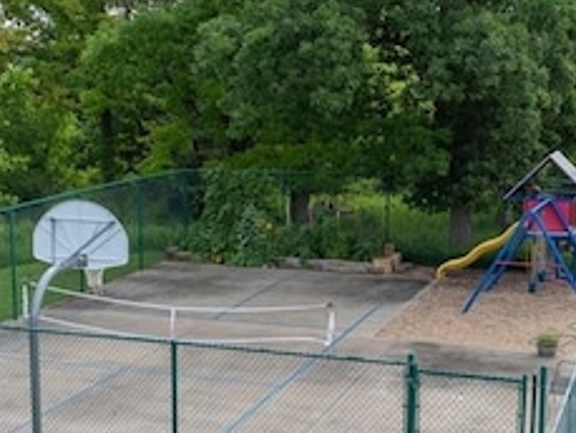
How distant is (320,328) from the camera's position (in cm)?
1958

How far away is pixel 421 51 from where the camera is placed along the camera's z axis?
22.7 metres

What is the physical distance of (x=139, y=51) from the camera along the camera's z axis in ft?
88.6

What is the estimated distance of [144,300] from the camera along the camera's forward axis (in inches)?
860

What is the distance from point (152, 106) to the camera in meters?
31.9

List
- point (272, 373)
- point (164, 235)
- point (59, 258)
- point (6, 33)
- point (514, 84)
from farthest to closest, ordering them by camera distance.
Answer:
point (6, 33) > point (164, 235) > point (514, 84) > point (272, 373) > point (59, 258)

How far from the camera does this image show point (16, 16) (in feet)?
103

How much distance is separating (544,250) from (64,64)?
591 inches

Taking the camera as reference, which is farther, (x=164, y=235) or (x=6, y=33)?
(x=6, y=33)

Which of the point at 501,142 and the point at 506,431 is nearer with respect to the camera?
the point at 506,431

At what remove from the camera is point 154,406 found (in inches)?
585

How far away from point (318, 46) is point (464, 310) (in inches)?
227

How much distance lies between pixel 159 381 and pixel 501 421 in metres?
4.93

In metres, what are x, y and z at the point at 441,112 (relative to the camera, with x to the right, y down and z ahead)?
(3.28, -2.24, 24.15)

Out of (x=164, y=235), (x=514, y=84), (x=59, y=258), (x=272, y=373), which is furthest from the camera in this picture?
(x=164, y=235)

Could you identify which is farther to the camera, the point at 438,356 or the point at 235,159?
the point at 235,159

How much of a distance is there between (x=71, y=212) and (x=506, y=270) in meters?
13.2

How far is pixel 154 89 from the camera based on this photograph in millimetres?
28415

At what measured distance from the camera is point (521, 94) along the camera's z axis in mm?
21910

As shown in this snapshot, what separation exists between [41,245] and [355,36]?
10.4 meters

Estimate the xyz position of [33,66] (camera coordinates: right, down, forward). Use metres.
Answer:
(-7.17, -4.22, 31.18)

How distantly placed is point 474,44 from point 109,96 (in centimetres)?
1175

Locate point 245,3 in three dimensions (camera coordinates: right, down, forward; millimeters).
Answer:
(-906, -4449, 23408)
